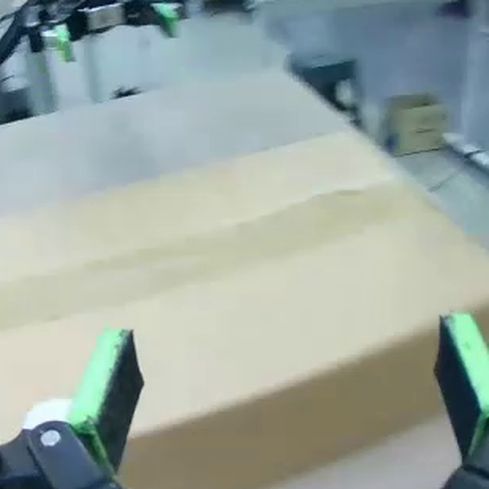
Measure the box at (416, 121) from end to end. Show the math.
Actual size ≈ 25.4 cm
Edge pixels: (416, 94), (416, 152)
Size in the image = 152 - 94 = 58 px
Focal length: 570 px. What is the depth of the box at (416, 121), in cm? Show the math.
Depth = focal length × actual size / size in the image = 570 × 25.4 / 58 = 249.6 cm
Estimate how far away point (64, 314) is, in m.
0.33
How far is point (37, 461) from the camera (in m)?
0.09
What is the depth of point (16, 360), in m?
0.30
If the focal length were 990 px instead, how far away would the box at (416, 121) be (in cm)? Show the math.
Depth = focal length × actual size / size in the image = 990 × 25.4 / 58 = 433.6 cm
